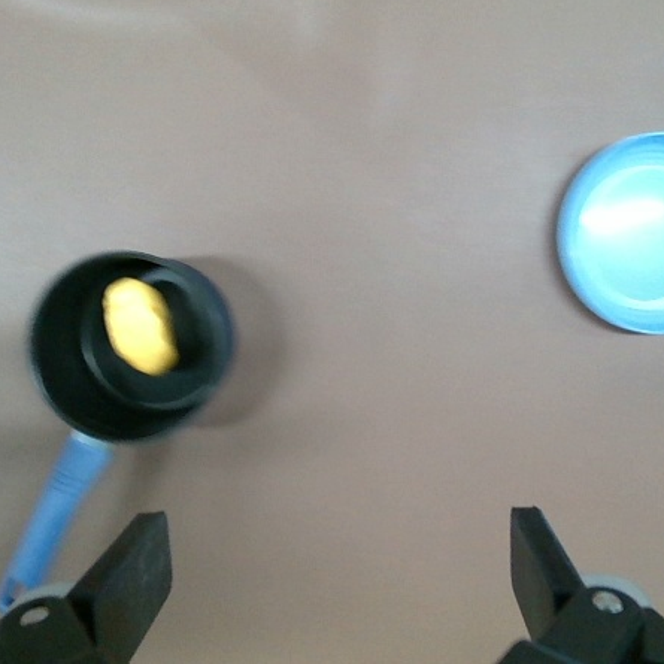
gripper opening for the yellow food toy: 5.7 cm.
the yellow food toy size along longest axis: 9.1 cm.
